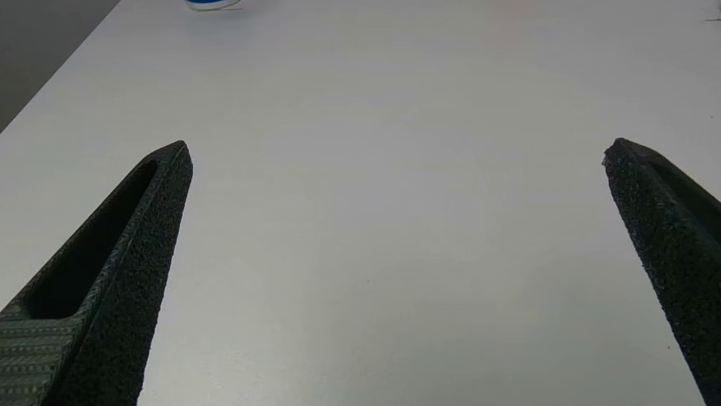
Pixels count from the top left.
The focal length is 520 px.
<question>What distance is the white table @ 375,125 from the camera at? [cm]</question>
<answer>34.8</answer>
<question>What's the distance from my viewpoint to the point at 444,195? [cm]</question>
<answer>29.7</answer>
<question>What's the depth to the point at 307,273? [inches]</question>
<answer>10.4</answer>
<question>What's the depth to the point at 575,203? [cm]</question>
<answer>28.4</answer>
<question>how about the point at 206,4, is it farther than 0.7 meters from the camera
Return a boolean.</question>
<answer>false</answer>
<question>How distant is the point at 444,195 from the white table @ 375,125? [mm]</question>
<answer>79</answer>
